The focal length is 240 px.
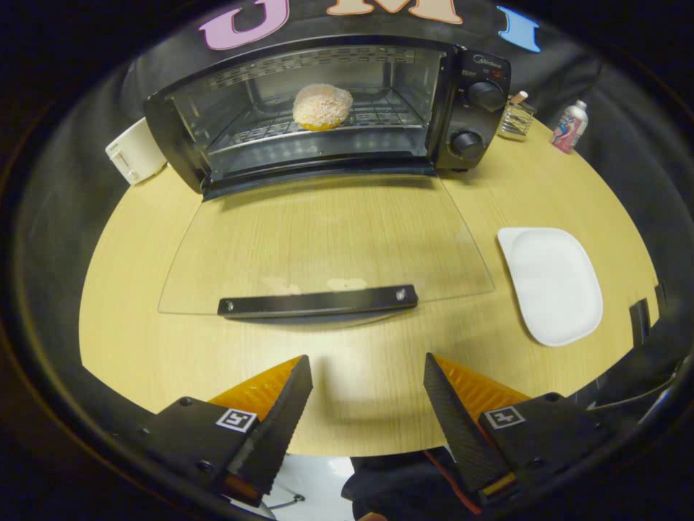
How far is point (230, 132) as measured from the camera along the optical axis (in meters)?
0.256

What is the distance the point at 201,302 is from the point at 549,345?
0.328 metres

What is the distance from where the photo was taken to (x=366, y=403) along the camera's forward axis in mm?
141

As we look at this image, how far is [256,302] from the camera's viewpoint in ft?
0.492

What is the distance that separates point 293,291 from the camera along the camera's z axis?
7.76 inches

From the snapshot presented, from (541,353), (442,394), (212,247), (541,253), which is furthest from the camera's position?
(212,247)

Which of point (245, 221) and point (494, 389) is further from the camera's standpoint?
point (245, 221)

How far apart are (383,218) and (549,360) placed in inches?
9.02

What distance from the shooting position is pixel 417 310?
0.178m

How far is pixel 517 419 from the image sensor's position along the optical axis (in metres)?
0.048

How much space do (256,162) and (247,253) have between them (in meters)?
0.126

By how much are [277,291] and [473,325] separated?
0.550 ft

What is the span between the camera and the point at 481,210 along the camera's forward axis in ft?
0.766

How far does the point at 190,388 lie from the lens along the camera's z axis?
150 mm

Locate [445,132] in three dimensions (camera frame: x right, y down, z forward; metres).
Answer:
(0.092, -0.147, 0.186)

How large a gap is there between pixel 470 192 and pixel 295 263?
224 millimetres

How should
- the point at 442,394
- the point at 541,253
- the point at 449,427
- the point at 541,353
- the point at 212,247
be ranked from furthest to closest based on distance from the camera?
the point at 212,247, the point at 541,253, the point at 541,353, the point at 442,394, the point at 449,427

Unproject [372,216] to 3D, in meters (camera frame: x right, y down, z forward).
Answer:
(0.025, -0.051, 0.236)

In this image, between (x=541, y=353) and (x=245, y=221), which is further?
(x=245, y=221)

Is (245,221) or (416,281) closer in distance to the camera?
(416,281)

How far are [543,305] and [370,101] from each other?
43.4 cm

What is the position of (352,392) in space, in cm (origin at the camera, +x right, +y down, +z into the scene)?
(0.1, 10.9, 14.7)

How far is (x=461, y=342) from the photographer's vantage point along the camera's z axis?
0.159 metres
